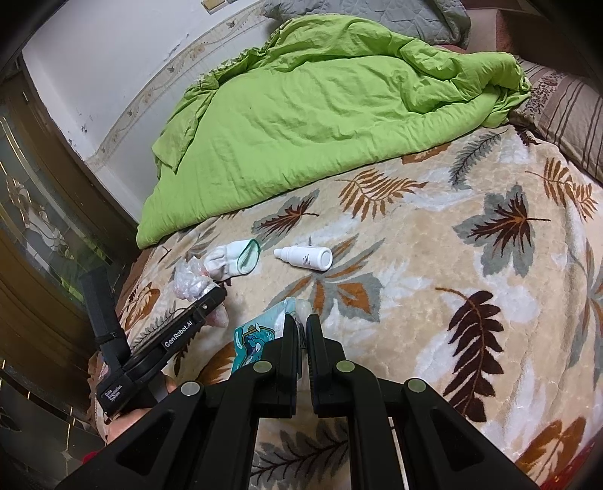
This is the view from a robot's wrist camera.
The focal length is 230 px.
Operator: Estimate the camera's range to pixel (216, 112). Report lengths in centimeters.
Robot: 52.1 cm
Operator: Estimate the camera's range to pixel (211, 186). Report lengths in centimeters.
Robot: 53.9 cm
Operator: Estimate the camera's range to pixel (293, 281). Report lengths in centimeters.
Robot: 31.1 cm
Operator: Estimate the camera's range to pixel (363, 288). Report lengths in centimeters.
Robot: 25.3 cm
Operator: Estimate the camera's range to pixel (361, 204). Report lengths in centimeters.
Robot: 35.0 cm
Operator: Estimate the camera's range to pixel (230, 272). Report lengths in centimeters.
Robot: 37.2 cm
